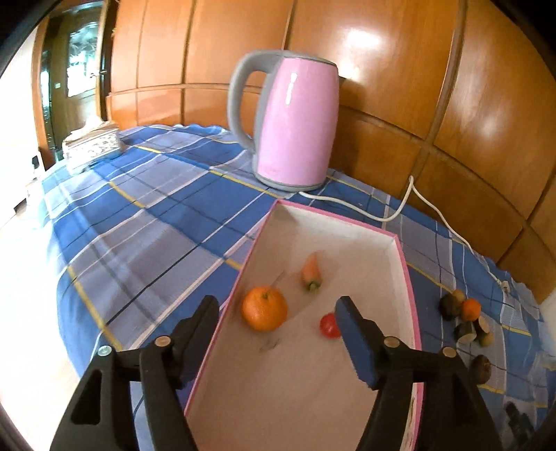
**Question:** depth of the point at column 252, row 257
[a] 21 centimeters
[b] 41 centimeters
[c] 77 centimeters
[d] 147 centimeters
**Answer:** [a] 21 centimeters

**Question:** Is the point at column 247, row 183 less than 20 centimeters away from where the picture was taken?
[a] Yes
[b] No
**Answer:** [b] No

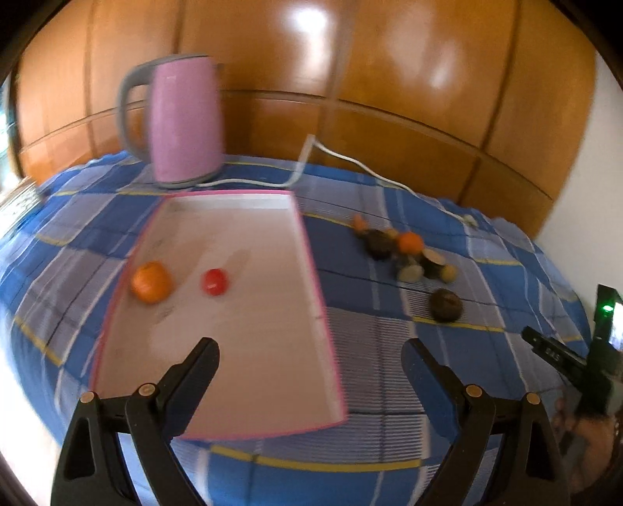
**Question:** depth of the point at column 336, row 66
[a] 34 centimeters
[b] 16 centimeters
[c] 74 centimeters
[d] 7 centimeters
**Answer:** [a] 34 centimeters

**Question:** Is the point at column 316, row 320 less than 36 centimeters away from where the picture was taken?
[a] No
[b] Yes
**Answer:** [b] Yes

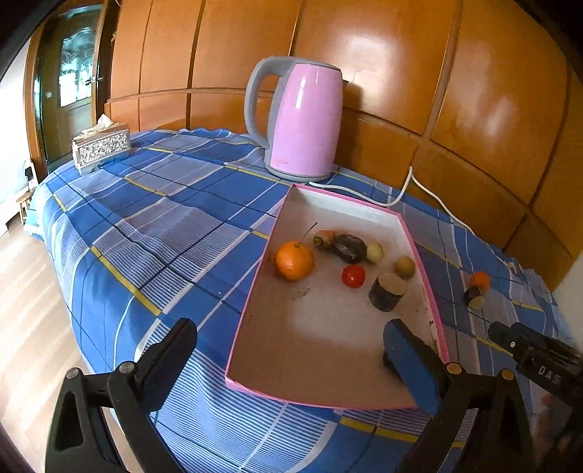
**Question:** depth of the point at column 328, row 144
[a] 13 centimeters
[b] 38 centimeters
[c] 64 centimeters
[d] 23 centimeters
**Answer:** [b] 38 centimeters

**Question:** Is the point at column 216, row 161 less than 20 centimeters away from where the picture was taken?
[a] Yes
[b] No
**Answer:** [b] No

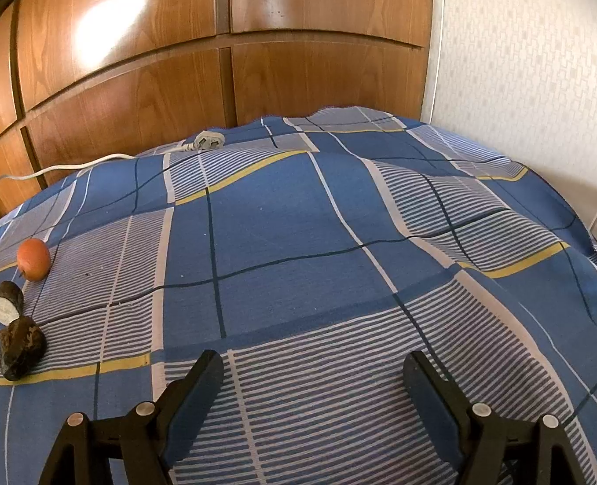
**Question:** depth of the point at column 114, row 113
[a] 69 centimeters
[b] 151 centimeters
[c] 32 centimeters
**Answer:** [c] 32 centimeters

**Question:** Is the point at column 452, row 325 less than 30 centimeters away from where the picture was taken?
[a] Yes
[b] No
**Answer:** [a] Yes

